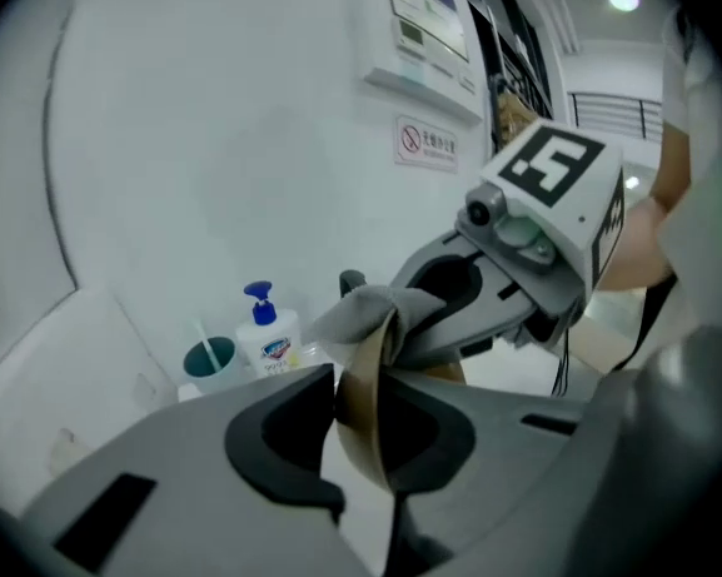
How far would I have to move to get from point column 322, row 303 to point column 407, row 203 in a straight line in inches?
Approximately 12.4 inches
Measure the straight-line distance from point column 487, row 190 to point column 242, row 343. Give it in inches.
Approximately 11.9 inches
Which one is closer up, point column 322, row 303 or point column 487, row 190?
Point column 487, row 190
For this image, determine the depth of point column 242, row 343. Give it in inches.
Approximately 8.7 inches
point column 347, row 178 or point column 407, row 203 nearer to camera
Point column 347, row 178
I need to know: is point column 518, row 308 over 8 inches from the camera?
No
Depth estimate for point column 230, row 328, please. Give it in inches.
Approximately 12.4 inches
